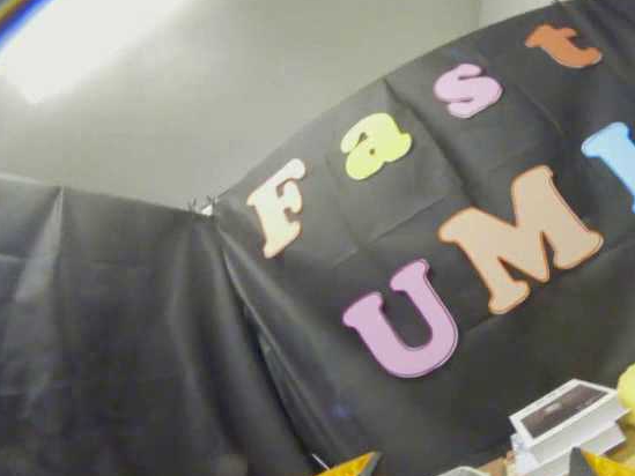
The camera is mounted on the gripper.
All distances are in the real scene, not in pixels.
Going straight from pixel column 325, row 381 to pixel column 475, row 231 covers 70.0cm.
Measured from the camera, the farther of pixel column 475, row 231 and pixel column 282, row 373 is pixel column 282, row 373.
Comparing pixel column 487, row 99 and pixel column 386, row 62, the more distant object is pixel column 386, row 62.
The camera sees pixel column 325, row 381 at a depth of 112.5cm.
